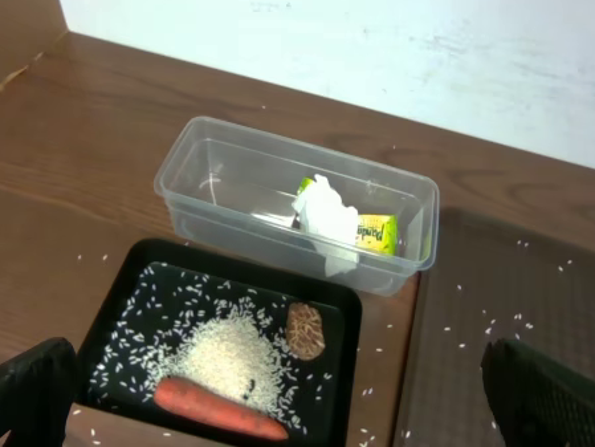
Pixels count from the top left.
In this image, is the white tissue less than 7 inches from the tips of the fingers? -> No
how much to move the arm left or right and up or down so it lines up with the orange carrot
[inches] -> 3.8 inches to the left, 10.6 inches down
